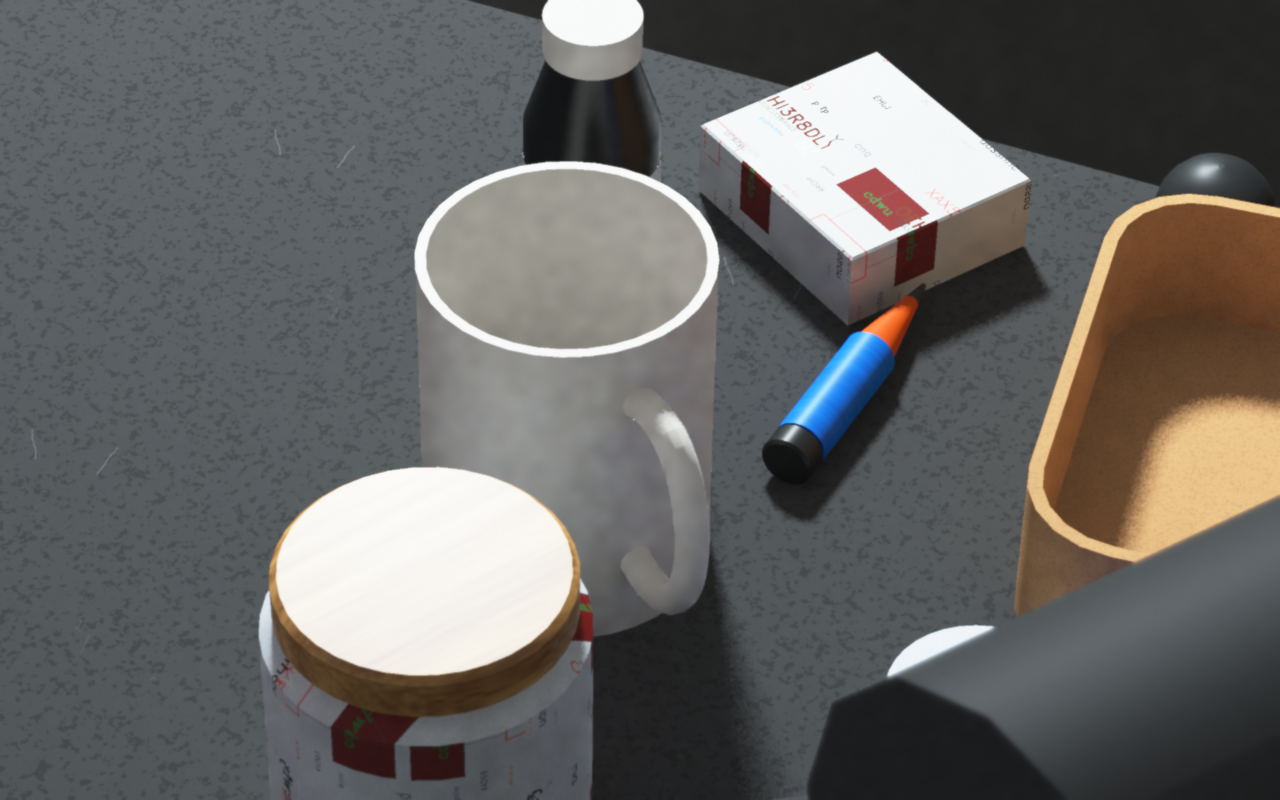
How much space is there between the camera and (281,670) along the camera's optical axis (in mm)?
994

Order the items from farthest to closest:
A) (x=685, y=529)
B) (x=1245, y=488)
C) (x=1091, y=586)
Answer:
1. (x=1245, y=488)
2. (x=685, y=529)
3. (x=1091, y=586)

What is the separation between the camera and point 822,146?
1280 millimetres

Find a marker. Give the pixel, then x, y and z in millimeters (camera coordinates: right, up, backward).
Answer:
(838, 395), at (61, 1, -1208)

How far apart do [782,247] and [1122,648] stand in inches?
31.09

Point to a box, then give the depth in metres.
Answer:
(863, 187), 1.265 metres

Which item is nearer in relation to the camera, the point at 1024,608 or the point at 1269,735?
the point at 1269,735

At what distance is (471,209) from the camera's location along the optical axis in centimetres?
113.4

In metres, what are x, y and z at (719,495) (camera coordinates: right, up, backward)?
(0.024, -0.029, -1.197)

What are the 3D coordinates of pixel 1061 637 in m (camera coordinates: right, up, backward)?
(0.054, -0.030, -0.495)

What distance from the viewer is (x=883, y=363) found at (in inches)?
48.22

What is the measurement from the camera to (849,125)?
4.228 ft

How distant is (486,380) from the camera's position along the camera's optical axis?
1.09 meters

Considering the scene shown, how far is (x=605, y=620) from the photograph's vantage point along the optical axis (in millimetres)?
1148

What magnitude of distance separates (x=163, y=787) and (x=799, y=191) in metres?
0.30

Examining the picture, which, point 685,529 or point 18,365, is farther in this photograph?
point 18,365

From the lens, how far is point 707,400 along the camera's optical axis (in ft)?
3.70

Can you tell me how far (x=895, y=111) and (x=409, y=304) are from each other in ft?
0.57

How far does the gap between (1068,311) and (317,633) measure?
1.217 ft
